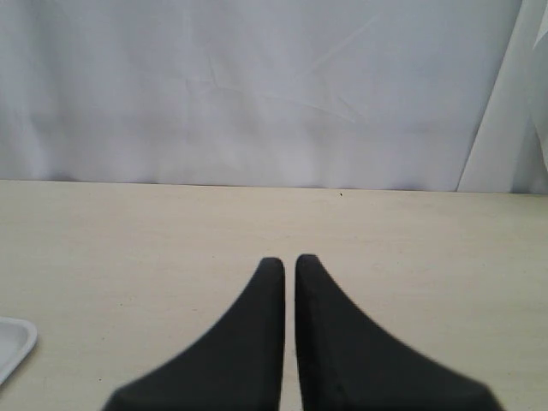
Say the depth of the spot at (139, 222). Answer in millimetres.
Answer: Roughly 613 millimetres.
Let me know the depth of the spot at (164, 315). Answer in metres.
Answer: I'd estimate 0.436 metres.
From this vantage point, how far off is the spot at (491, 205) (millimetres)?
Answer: The camera is 708 millimetres from the spot at (491, 205).
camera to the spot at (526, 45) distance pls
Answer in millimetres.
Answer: Its depth is about 629 millimetres.
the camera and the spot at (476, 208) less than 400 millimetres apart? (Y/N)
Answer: N
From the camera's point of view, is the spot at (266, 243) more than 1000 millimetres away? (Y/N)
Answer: N
